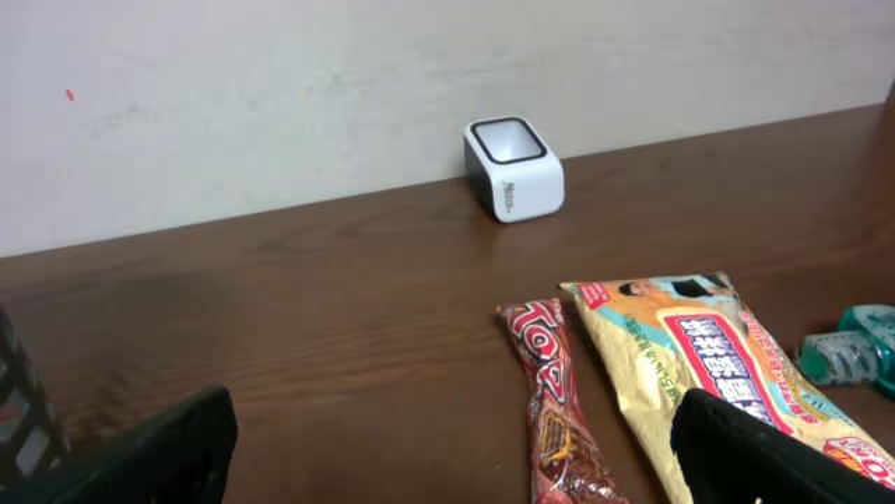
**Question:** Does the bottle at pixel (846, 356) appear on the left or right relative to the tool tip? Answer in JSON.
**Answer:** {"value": "right"}

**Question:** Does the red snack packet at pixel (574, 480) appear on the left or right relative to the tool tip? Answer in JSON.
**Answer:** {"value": "right"}

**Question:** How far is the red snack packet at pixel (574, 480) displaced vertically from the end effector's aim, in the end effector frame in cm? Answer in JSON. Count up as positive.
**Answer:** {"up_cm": -13.6}

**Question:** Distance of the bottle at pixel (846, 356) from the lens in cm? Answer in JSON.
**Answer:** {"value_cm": 28.6}

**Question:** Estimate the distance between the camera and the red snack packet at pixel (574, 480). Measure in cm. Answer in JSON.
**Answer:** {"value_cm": 23.3}

